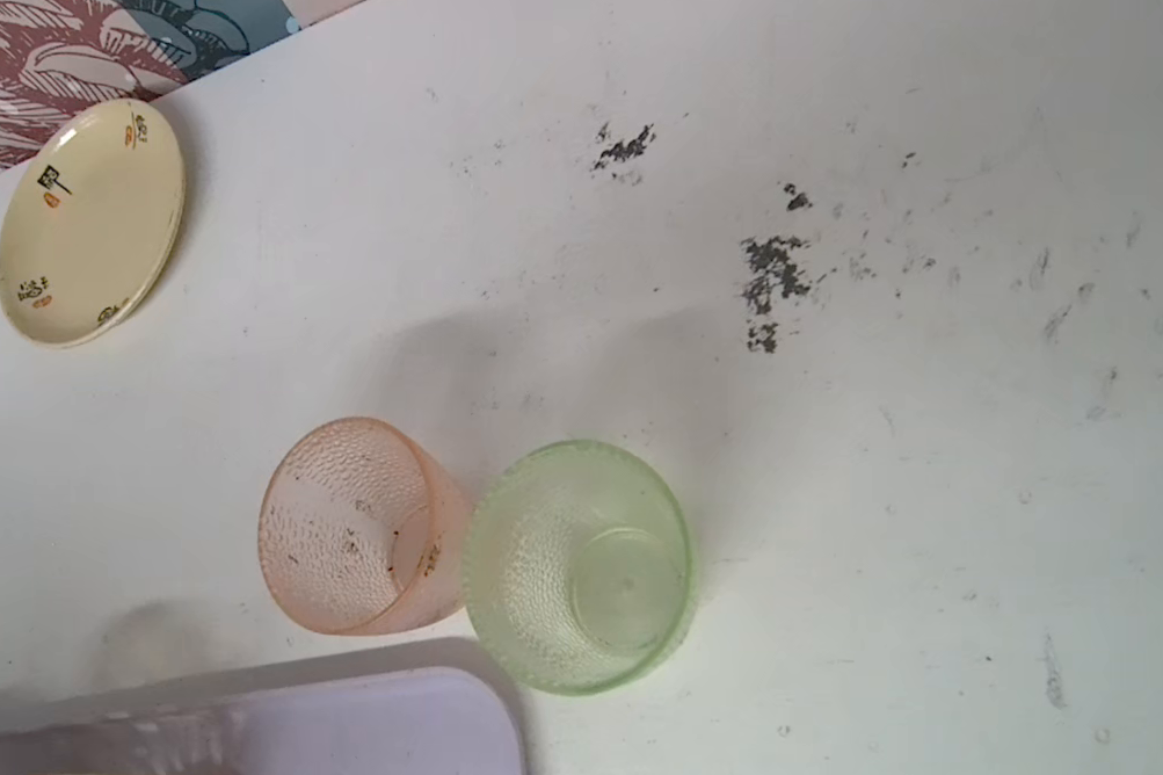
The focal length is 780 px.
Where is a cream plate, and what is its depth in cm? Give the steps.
Position in the image: (88, 229)
Endpoints: (43, 344), (140, 103)
Size in pixels = sqrt((140 - 43)^2 + (344 - 103)^2) = 260 px
True size ≈ 15.0 cm
Distance = focal length * true size / size in pixels = 780 * 15.0 / 260 = 45.0 cm
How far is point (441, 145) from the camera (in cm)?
39.6
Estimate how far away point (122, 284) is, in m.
0.466
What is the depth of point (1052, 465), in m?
0.262
